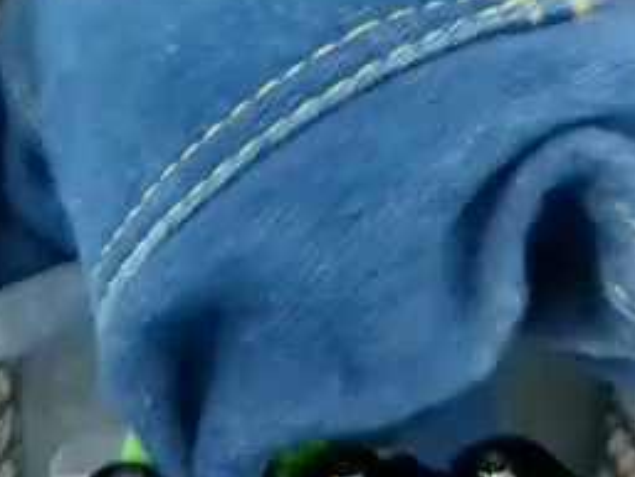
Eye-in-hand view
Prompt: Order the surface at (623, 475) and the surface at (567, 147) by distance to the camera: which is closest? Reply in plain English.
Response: From the camera's viewpoint, the closer of the surface at (623, 475) and the surface at (567, 147) is the surface at (567, 147).

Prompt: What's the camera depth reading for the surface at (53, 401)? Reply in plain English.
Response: The image puts the surface at (53, 401) at a depth of 30.1cm.

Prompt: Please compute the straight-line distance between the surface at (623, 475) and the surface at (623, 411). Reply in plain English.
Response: In the real scene, the surface at (623, 475) and the surface at (623, 411) are separated by 2.1cm, point to point.

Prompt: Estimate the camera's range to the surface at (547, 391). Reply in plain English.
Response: The image puts the surface at (547, 391) at a depth of 29.2cm.

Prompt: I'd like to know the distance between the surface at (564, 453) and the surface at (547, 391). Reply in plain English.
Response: From the surface at (564, 453) to the surface at (547, 391) it is 2.5cm.

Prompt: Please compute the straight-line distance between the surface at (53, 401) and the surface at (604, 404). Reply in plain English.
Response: Measured in 3D, the distance from the surface at (53, 401) to the surface at (604, 404) is 18.8cm.

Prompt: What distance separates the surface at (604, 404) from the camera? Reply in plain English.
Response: The depth of the surface at (604, 404) is 29.2cm.

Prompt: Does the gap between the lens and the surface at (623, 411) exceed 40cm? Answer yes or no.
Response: No.

